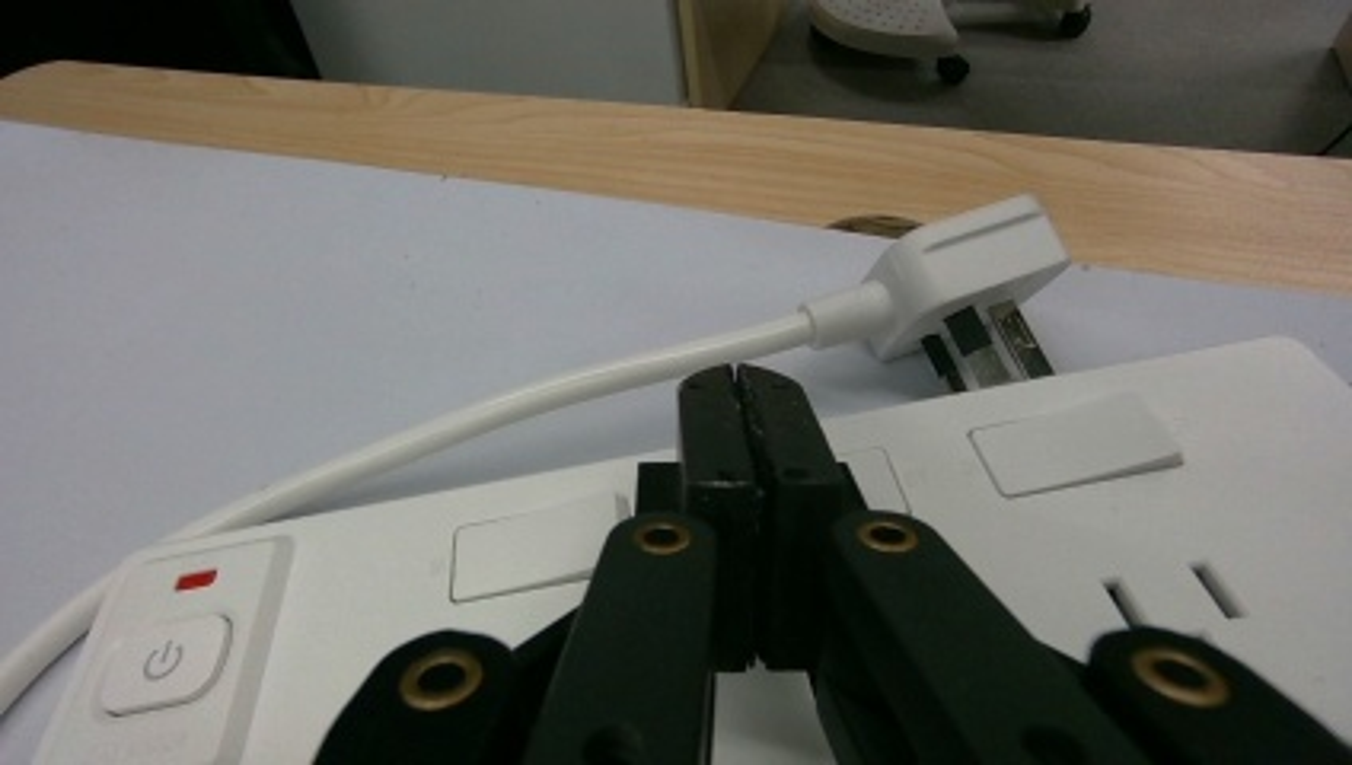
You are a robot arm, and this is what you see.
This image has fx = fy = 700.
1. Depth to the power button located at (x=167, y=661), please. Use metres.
~0.105 m
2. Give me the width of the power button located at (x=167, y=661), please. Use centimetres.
~1.9 cm
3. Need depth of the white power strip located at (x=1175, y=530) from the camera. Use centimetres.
~10.1 cm
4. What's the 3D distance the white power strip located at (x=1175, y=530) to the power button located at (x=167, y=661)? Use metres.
~0.152 m
